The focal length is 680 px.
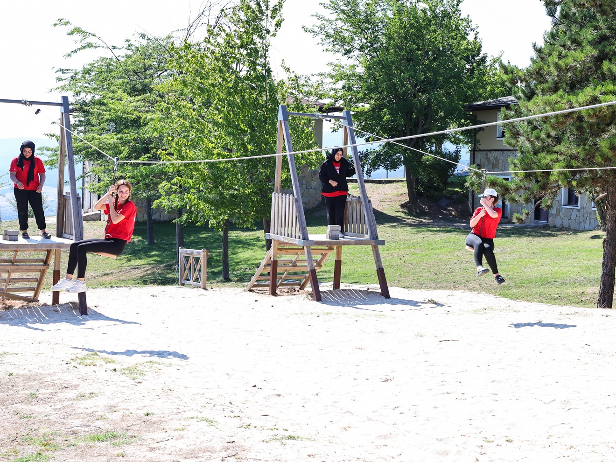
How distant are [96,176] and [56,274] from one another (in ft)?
67.0

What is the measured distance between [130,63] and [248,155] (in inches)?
471

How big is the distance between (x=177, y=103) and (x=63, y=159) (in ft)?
32.8

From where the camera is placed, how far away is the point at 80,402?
243 inches

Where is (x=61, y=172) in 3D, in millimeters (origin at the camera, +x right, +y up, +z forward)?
(-5086, 1201, 14012)

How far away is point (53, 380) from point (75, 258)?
3.86 meters

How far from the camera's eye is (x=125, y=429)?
17.9 ft

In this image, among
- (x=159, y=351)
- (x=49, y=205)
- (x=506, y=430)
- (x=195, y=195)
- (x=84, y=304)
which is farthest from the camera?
(x=49, y=205)

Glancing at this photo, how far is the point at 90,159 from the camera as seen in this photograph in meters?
29.2

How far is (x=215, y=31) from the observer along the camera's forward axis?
2229 cm

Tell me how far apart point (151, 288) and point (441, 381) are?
9.75 metres

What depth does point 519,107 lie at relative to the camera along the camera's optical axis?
13476 mm

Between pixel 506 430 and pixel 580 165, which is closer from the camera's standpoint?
pixel 506 430

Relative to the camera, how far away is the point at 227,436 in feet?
17.5

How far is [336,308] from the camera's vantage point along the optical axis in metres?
12.5

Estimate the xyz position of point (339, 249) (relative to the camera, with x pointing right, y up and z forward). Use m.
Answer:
(0.70, -0.43, 15.35)

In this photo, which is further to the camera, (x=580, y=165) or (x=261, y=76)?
(x=261, y=76)

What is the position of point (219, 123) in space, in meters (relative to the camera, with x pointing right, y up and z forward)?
(-2.75, 3.33, 21.09)

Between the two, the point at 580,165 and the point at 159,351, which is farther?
the point at 580,165

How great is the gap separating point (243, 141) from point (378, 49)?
21.0 metres

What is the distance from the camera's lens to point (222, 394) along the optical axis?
6781mm

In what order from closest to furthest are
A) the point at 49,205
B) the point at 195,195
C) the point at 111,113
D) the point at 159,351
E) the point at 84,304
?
the point at 159,351
the point at 84,304
the point at 195,195
the point at 111,113
the point at 49,205

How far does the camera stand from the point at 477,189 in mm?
13378
